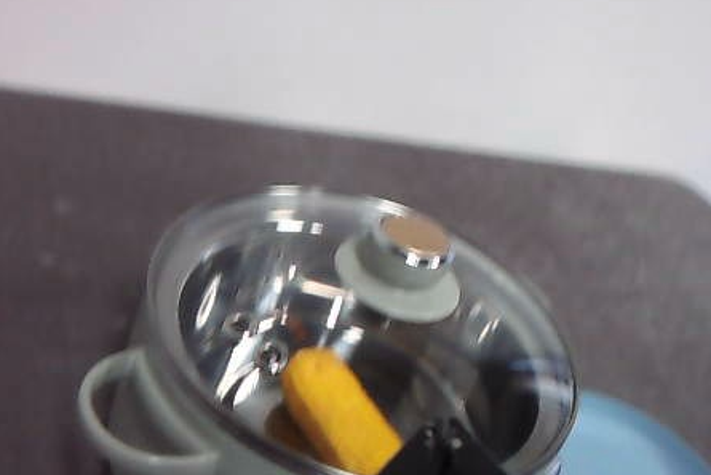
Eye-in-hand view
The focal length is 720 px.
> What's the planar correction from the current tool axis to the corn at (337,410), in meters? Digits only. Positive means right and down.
(-0.058, 0.128)
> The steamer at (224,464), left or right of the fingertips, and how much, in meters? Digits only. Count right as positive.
-0.092
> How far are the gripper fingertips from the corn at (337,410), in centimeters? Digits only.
27.8
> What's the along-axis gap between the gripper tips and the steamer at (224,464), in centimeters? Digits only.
15.0
